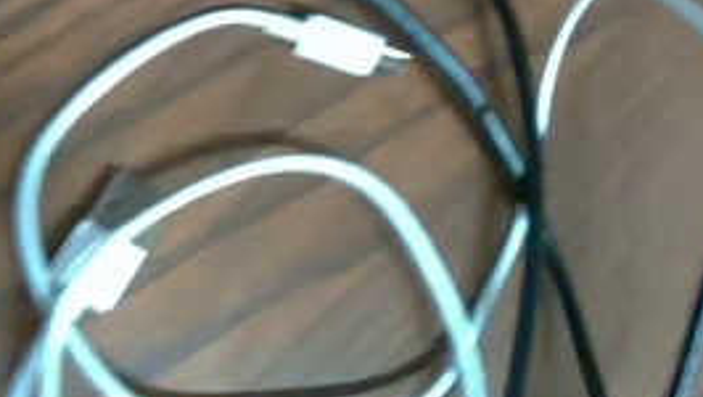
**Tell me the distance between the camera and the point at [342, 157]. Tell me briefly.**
Depth: 19.8 centimeters.

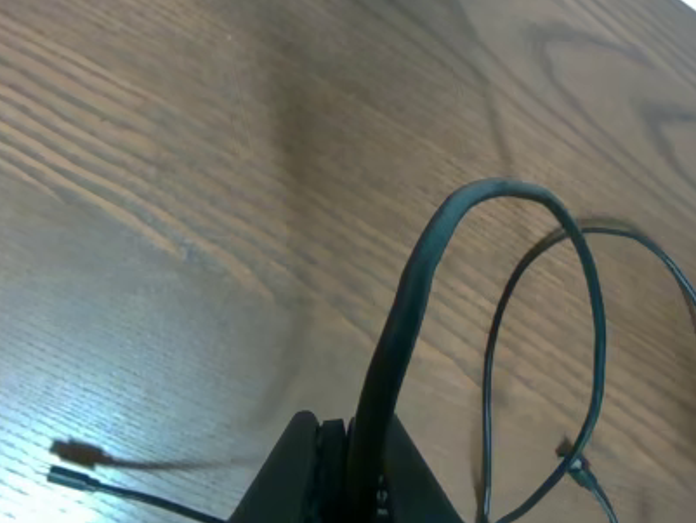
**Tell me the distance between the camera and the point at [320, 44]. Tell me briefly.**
Depth: 36.3 centimeters.

